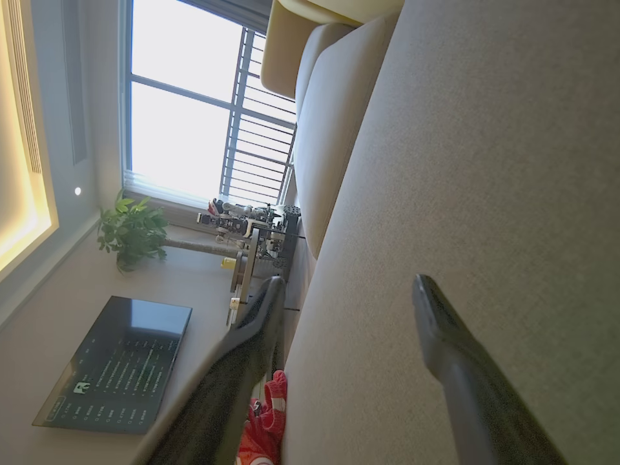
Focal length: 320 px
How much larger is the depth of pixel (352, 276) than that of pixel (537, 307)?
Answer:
It's 0.20 metres deeper.
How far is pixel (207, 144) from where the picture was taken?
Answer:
3.77 metres or so.
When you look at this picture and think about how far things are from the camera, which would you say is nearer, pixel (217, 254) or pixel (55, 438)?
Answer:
Pretty sure it's pixel (55, 438).
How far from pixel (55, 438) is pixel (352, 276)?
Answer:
It comes to 2.93 metres.
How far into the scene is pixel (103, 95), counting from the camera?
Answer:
About 3.24 metres from the camera.
